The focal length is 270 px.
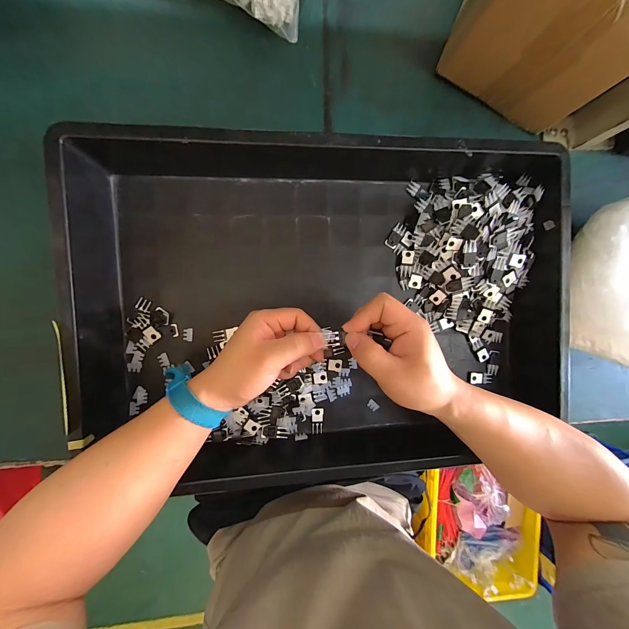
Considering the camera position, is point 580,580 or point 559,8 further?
point 559,8

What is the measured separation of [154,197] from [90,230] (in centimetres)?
7.7

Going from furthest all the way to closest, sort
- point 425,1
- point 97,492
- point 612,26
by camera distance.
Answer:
point 425,1, point 612,26, point 97,492

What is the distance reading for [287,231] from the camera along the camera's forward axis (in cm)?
34.6

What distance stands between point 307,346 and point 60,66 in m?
0.441

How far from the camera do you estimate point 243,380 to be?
8.93 inches

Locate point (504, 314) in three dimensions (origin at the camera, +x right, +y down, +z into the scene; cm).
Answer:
(26.4, 0.0, 37.1)

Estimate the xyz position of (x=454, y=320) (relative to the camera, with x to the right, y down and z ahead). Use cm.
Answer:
(19.1, 0.8, 36.5)

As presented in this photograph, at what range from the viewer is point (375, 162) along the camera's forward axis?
18.81 inches

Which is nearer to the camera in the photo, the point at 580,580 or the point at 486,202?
the point at 580,580

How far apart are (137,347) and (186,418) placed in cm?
14.9

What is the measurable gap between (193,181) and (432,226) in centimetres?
30.0

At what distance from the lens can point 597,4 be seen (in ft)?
0.799

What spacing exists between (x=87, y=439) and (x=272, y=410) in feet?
0.626

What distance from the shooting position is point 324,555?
27.5cm

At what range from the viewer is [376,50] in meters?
0.352

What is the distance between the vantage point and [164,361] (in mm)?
331

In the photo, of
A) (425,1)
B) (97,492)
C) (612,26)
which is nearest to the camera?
(97,492)

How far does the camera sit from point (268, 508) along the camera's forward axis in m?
0.420

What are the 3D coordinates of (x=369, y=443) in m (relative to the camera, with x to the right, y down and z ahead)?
(0.077, 0.181, 0.373)

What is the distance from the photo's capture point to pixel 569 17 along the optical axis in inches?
10.20

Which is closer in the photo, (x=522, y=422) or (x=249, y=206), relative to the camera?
(x=522, y=422)

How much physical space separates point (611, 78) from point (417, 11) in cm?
24.7
